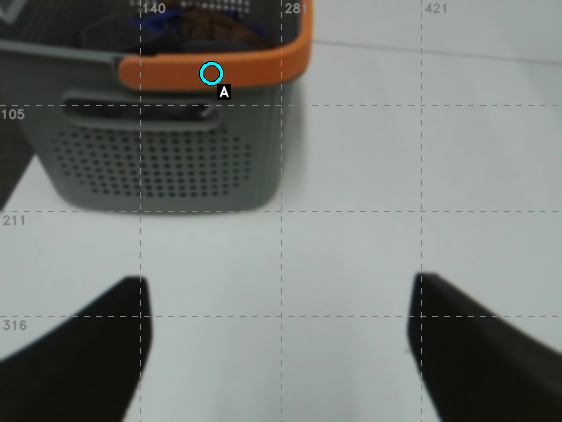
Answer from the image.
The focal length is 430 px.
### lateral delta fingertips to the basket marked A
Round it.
left by 2 inches

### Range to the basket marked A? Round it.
approx. 12 inches

